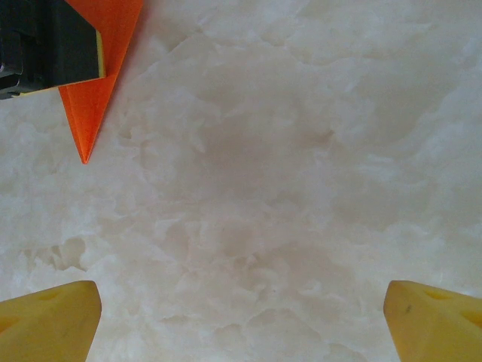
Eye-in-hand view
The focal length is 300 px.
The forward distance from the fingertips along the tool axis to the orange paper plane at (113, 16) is 21 centimetres.
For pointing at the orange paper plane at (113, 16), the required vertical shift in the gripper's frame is up.
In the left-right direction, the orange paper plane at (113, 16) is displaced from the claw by 11 centimetres left.
